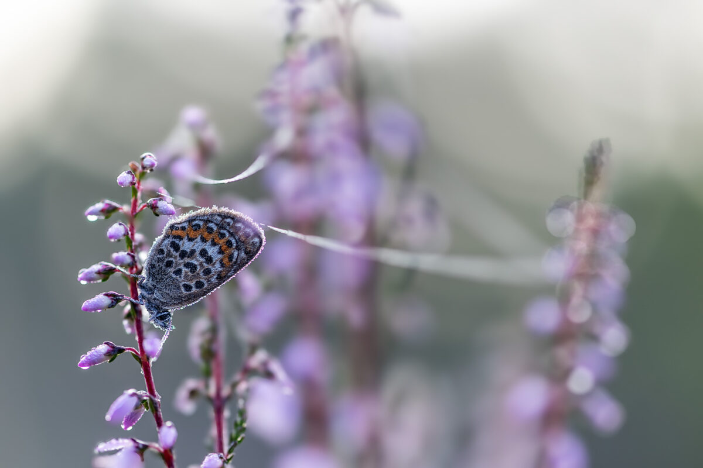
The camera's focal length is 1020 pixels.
Question: What's the z-distance of the butterfly at (196, 259) from the camera? Roughly is fine.
Answer: About 11 centimetres.

Question: What is the direct line distance between the thin web thread at (439, 262) and the point at (389, 78)? Roughly is fine.
Answer: About 4 centimetres.

Question: Find which of the thin web thread at (439, 262) and the point at (389, 78) lies farther from the camera.
Answer: The point at (389, 78).

Question: The point at (333, 183) — depth? Roughly is fine.
Answer: About 16 centimetres.

Question: How much distance lies between the butterfly at (196, 259) and the point at (333, 183), point to point? Roughly is fine.
Answer: About 5 centimetres.

Question: Given 40 centimetres, is the point at (615, 271) nearer the camera than that? (yes/no)
Answer: Yes.

